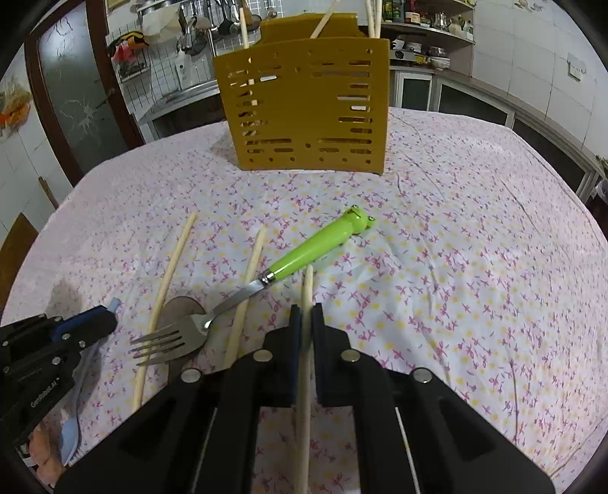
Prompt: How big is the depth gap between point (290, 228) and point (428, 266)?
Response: 0.034 m.

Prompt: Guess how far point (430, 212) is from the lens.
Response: 0.169 m.

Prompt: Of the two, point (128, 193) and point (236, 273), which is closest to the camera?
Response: Point (236, 273).

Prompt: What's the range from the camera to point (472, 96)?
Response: 0.786 m.

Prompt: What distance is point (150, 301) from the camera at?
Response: 0.143 m.

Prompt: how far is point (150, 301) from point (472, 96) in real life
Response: 1.455 m.

